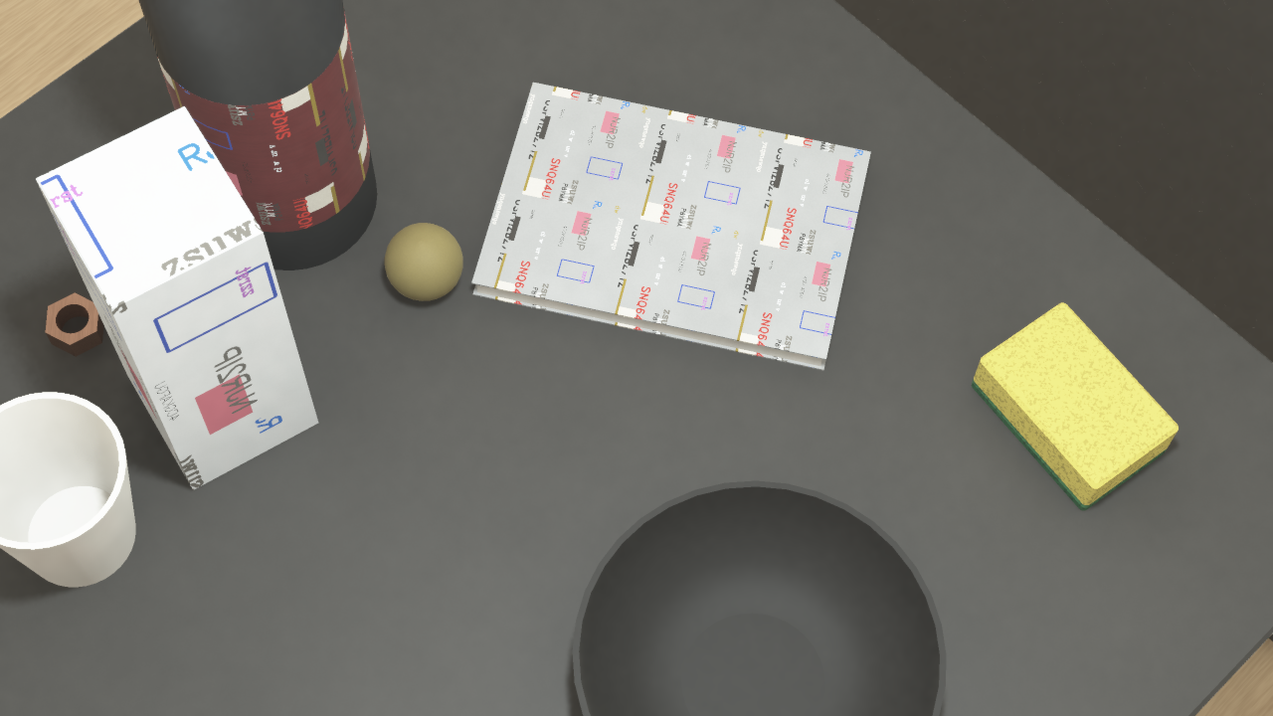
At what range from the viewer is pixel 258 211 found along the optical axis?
1.02 m

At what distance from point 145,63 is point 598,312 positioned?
29.2cm

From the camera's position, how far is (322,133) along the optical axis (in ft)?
3.22

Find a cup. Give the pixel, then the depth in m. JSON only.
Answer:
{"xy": [64, 489], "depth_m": 1.017}

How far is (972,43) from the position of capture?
158.2 centimetres

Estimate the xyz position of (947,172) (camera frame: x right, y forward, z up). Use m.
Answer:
(0.166, 1.110, 0.099)

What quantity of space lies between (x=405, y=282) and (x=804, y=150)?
223 mm

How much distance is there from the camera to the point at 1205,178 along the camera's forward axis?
4.817 feet

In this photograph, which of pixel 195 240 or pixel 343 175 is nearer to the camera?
pixel 195 240

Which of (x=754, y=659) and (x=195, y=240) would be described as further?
(x=754, y=659)

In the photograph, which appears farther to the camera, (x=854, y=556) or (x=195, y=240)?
(x=854, y=556)

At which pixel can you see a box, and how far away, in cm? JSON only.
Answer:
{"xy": [184, 293], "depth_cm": 87.1}

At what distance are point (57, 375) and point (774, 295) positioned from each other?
0.36 metres

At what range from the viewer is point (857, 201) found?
108.5cm

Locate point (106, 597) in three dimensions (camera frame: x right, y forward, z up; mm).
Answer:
(-254, 997, -115)

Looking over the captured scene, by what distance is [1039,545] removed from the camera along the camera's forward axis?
40.02 inches

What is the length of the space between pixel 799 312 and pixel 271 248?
0.885ft

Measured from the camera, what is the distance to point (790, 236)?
1.08m

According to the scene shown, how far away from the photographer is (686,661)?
98.3cm
